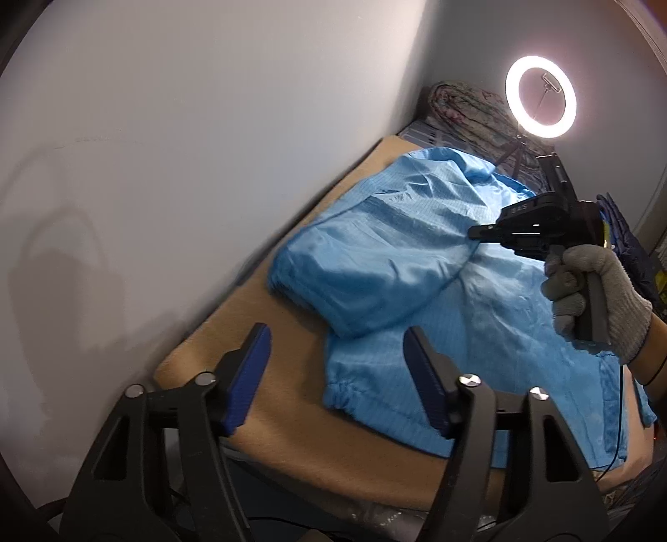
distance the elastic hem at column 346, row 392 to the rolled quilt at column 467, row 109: 1.271 meters.
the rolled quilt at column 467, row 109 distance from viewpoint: 0.916 meters.
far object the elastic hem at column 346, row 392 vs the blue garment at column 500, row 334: The blue garment.
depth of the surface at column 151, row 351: 0.149 meters.
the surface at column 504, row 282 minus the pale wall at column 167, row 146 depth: 0.194 meters.
